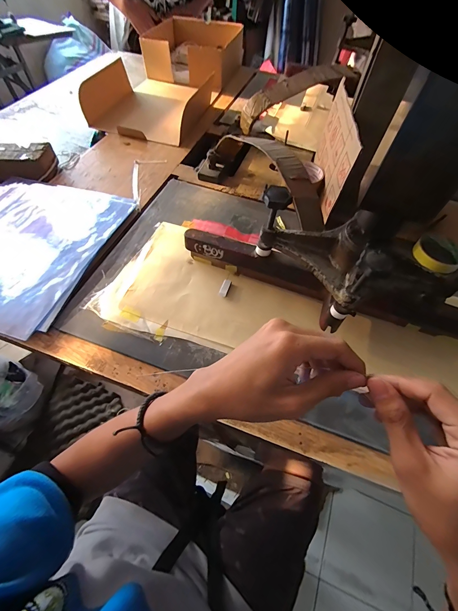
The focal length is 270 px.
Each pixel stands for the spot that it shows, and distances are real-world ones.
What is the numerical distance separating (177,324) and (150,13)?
1.54 meters

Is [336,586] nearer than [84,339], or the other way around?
[84,339]

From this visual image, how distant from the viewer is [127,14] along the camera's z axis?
1.16 metres

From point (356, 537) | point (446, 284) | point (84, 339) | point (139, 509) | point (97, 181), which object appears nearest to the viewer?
point (446, 284)

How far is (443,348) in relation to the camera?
1.338 feet

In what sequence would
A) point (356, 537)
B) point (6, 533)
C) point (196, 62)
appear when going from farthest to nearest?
point (356, 537)
point (196, 62)
point (6, 533)

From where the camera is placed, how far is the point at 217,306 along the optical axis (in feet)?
1.39

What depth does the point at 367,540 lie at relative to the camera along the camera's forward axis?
933 millimetres

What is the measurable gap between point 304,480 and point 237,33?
1.29 m

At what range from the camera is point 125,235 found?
0.50m

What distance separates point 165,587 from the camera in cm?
33.6

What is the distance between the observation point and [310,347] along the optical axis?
0.667 feet

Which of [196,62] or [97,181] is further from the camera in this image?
[196,62]

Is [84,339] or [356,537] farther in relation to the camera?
[356,537]

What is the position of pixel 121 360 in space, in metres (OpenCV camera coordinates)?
(-0.148, 0.075, 0.375)

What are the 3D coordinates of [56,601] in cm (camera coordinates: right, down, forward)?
(-14.6, 25.0, 23.2)

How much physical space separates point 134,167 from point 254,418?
2.037 ft

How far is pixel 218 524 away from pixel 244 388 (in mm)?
427

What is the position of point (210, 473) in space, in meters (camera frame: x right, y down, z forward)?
(-0.072, 0.646, 1.058)

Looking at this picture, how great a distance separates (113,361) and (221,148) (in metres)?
0.48

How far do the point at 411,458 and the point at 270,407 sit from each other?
0.323 feet

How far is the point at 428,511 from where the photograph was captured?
176mm

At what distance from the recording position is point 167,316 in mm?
411
